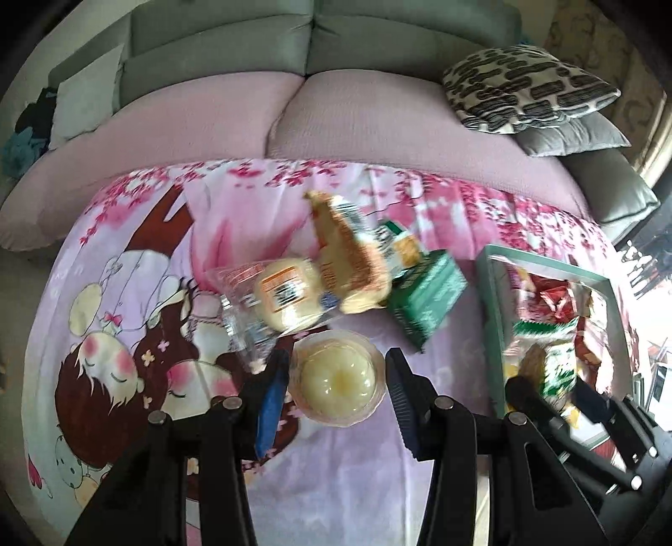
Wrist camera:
Between the pink cloth at (x=357, y=483) and the spot at pixel (x=541, y=367), the distance is 150 millimeters.
Of the jelly cup at (x=338, y=380) and the pink cloth at (x=357, y=483), the one farther from the camera is the pink cloth.
From where the picture was taken, the spot at pixel (x=541, y=367) is about 101 millimeters away.
The spot at pixel (x=474, y=240) appears at a camera distance of 267 millimeters.
Between the spot at pixel (x=319, y=444) and the spot at pixel (x=242, y=163), the one more in the foreground is the spot at pixel (x=319, y=444).
